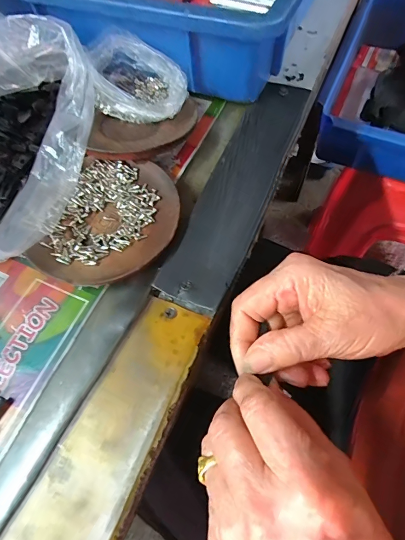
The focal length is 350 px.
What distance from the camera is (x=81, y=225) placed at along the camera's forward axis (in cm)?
26.8

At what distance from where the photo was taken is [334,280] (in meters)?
0.203

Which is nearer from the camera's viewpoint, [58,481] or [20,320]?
[58,481]

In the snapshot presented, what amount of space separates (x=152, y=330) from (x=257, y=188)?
0.136 metres

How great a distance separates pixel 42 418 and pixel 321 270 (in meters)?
0.189

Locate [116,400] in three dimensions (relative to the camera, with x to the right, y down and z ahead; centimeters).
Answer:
(-5.3, 8.0, 21.6)

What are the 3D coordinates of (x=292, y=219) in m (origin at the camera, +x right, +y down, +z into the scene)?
(0.265, -0.149, 1.034)

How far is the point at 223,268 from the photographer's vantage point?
24.4 cm

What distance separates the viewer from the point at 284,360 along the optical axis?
19.7 cm

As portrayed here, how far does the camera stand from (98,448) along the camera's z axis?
0.204 metres

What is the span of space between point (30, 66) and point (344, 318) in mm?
313

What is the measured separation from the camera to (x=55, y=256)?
25.0cm

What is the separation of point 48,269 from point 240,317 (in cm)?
13.3

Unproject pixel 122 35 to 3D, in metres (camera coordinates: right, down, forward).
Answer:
(-0.066, -0.194, 0.290)

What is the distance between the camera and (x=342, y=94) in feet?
1.792

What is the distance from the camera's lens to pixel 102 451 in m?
0.203

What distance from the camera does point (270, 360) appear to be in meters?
0.200

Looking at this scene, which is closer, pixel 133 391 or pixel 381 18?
pixel 133 391

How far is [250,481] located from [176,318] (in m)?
0.112

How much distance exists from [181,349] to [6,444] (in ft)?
0.381

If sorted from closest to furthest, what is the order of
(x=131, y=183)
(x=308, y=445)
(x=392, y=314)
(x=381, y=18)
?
(x=308, y=445) < (x=392, y=314) < (x=131, y=183) < (x=381, y=18)

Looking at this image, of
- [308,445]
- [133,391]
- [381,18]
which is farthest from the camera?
[381,18]
